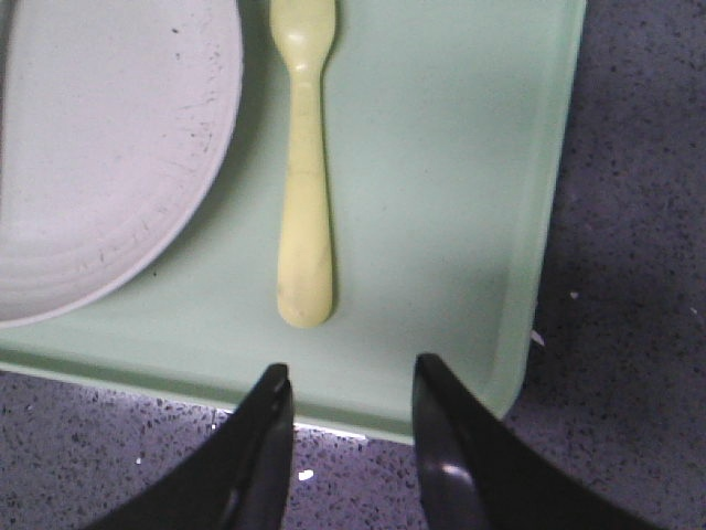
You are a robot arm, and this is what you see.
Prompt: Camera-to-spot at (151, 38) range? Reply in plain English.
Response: The depth is 8.8 in.

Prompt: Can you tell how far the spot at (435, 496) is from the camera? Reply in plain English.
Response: Looks like 3.7 in.

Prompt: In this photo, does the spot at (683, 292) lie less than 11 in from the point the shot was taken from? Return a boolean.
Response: True

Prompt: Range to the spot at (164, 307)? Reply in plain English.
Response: It's roughly 8.8 in from the lens.

